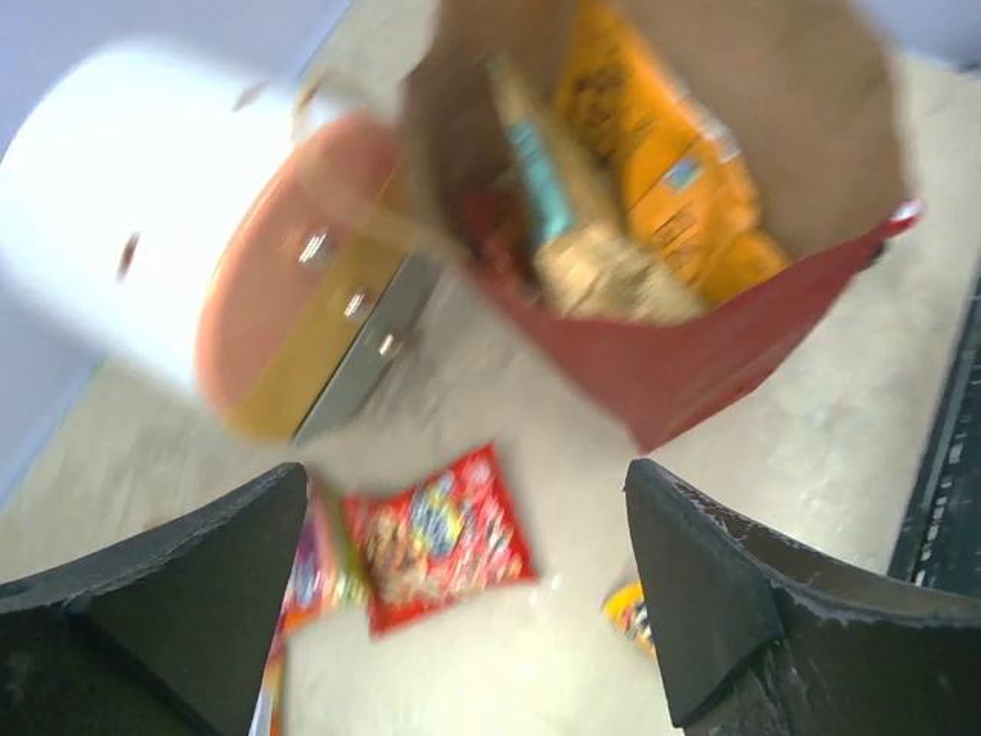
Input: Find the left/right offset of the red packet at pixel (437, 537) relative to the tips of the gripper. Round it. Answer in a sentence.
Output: In the left-right direction, the red packet at pixel (437, 537) is displaced from the claw by 4 cm left.
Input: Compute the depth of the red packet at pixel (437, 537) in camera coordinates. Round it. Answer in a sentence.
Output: The distance between the lens and the red packet at pixel (437, 537) is 46 cm.
